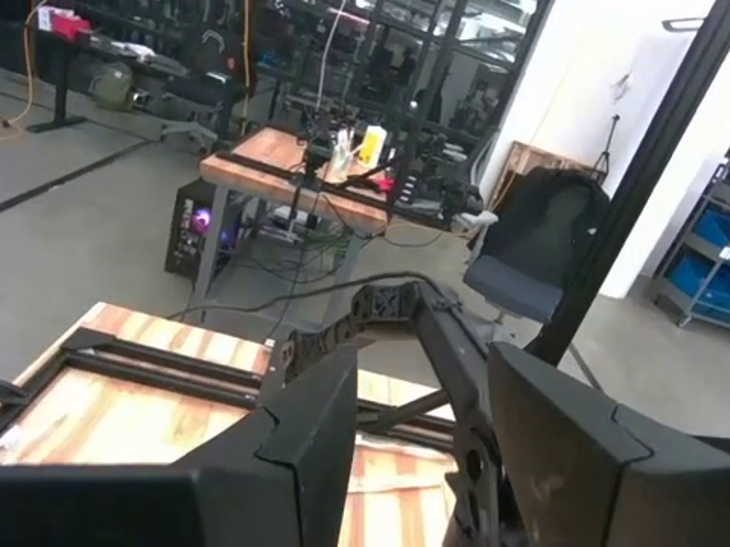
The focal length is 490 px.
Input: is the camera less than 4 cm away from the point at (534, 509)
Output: no
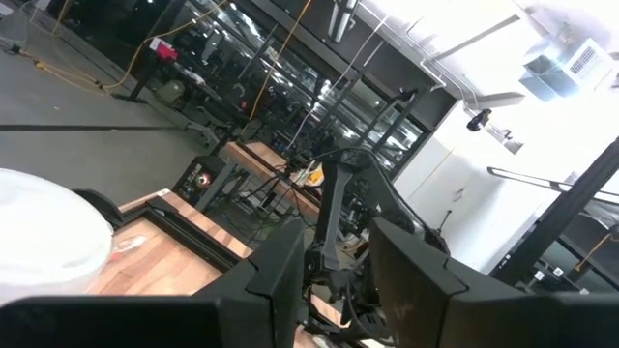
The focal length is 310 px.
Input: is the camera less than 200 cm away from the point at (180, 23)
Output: no
